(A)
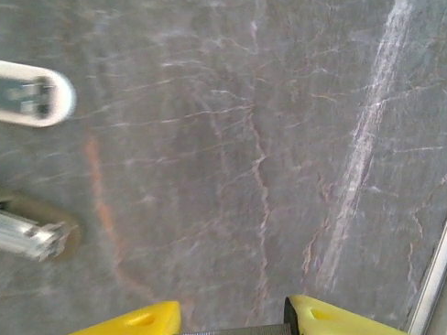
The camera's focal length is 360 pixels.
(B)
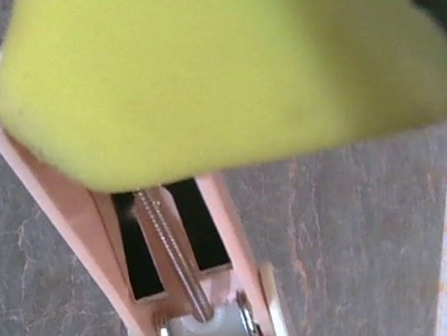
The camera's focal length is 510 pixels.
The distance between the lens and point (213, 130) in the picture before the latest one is 18.1 centimetres.
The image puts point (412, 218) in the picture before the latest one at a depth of 18.9 centimetres.
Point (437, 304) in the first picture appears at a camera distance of 19.9 centimetres.
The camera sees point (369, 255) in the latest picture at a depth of 48.3 centimetres.
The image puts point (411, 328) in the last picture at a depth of 53.8 centimetres.
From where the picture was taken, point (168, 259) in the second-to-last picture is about 19.4 centimetres away.
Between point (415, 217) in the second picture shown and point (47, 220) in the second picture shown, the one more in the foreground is point (47, 220) in the second picture shown.
